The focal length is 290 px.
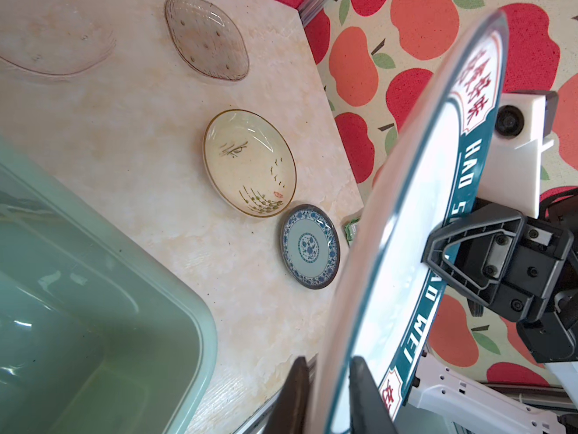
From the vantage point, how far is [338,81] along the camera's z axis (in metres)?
0.781

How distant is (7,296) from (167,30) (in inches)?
15.69

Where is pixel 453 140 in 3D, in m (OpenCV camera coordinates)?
(0.086, -0.037, 0.139)

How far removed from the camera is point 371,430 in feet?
0.210

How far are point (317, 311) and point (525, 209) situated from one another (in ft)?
1.358

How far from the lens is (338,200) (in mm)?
667

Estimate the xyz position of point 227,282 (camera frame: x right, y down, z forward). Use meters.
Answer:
(-0.085, 0.089, 0.457)

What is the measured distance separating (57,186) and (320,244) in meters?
0.450

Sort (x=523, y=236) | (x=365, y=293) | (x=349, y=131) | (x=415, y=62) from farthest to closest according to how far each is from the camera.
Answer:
(x=349, y=131) → (x=415, y=62) → (x=523, y=236) → (x=365, y=293)

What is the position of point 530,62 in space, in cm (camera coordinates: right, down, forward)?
(45.2, -27.1, 47.8)

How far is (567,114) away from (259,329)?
63.8 centimetres

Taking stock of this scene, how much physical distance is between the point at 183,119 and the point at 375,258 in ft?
1.532

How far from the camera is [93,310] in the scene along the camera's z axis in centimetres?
30.6

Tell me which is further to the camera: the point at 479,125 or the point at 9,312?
the point at 9,312

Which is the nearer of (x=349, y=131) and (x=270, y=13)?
(x=270, y=13)

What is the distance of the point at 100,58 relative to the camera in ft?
1.385

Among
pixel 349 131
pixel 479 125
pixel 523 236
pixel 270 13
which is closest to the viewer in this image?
pixel 479 125

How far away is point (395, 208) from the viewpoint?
0.244 feet

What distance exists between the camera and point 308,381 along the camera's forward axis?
8.5cm

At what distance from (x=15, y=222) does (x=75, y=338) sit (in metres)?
0.164

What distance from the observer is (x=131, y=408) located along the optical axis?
24.3 centimetres

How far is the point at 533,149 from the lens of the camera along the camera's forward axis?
0.570ft

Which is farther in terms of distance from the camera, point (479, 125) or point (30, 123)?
point (30, 123)
